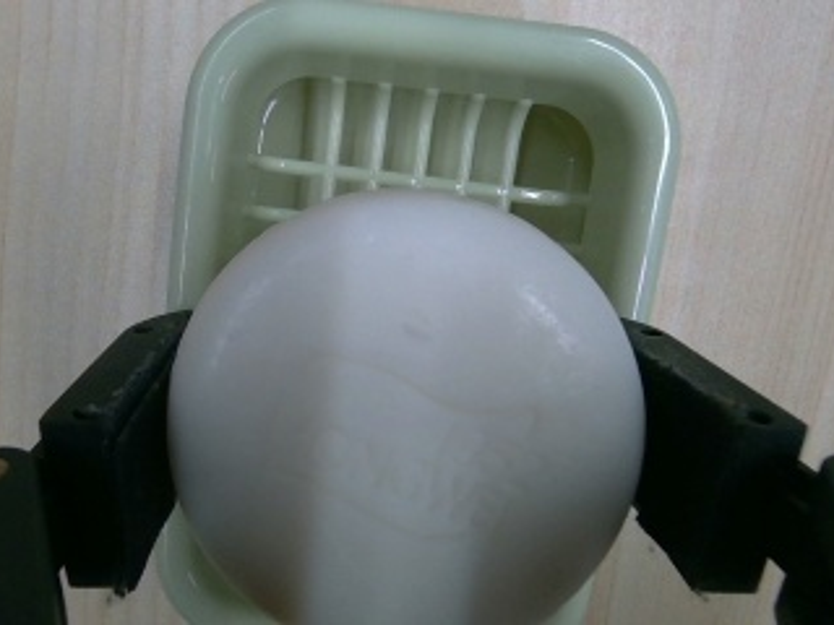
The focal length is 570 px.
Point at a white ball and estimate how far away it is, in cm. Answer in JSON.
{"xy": [407, 412], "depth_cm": 6.7}
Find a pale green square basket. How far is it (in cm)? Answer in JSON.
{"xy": [618, 144], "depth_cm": 9.9}
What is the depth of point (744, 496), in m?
0.067
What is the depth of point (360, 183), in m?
0.115
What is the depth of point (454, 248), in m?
0.068
